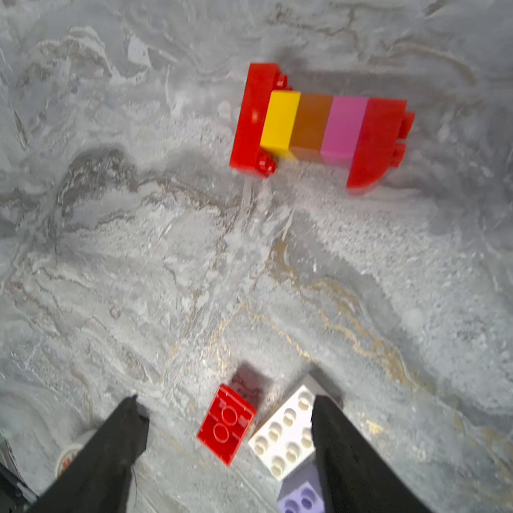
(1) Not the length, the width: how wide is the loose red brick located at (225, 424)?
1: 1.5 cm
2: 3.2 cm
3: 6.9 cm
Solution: 2: 3.2 cm
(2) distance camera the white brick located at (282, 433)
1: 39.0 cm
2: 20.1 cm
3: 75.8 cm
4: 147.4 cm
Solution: 2: 20.1 cm
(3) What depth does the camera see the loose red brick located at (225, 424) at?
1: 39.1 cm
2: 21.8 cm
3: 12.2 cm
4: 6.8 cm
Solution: 2: 21.8 cm
